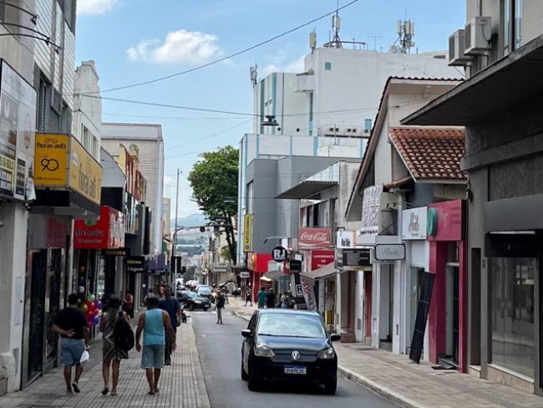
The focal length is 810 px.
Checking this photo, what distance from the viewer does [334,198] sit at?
38719mm

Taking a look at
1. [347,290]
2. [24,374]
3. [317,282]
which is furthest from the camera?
[317,282]

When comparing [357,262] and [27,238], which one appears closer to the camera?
[27,238]

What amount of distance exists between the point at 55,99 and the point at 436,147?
1016 centimetres

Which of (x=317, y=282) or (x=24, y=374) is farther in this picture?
(x=317, y=282)

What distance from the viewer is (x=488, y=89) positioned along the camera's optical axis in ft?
45.9

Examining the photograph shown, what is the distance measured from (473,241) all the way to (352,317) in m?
15.1

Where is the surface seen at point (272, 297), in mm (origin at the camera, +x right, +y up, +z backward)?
(61, -4526, -39531)

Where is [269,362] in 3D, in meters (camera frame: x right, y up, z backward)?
(-0.04, -2.81, -14.45)

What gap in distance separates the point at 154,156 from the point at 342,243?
3086 cm

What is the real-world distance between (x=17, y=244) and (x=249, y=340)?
16.2ft

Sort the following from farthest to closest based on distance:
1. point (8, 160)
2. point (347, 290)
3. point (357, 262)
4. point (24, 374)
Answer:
point (347, 290) → point (357, 262) → point (24, 374) → point (8, 160)

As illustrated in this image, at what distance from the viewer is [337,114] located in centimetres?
6350

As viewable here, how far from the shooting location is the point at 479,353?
17.5m

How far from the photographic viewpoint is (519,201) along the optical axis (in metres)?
14.0

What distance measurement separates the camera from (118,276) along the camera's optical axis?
1391 inches

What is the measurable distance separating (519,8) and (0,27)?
30.1 ft

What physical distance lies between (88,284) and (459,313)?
11599 mm

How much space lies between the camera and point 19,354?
1303cm

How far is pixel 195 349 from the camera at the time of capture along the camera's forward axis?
2338cm

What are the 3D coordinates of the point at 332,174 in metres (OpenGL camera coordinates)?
(2.89, 1.40, -38.28)

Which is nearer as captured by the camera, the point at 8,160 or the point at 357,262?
the point at 8,160

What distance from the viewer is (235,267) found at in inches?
2977
